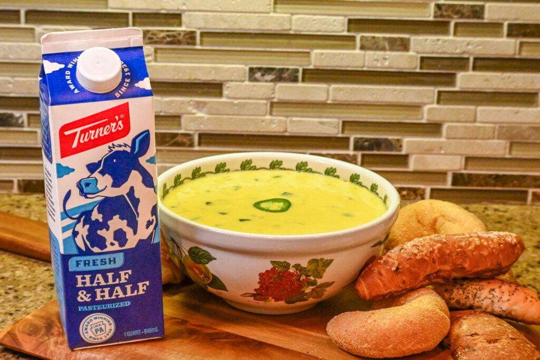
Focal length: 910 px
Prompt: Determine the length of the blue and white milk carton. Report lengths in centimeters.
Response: ~23.7 centimeters

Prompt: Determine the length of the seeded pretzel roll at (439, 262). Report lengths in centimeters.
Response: ~14.3 centimeters

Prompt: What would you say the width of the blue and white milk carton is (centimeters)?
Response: ~8.3 centimeters

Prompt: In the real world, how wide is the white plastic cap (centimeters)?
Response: ~3.4 centimeters

